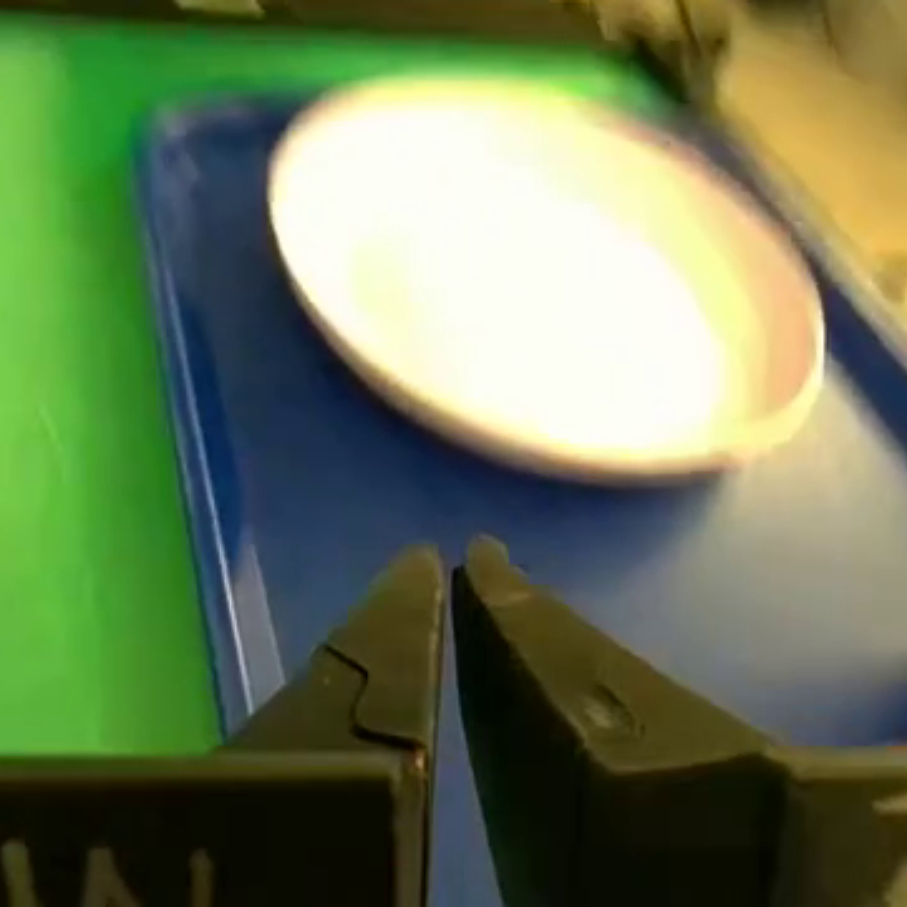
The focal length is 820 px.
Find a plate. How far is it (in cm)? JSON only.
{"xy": [553, 285], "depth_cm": 38.0}
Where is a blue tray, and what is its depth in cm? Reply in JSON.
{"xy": [794, 578], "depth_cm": 31.1}
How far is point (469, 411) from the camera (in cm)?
28.8
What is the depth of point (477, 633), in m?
0.09
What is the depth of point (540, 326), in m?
0.36
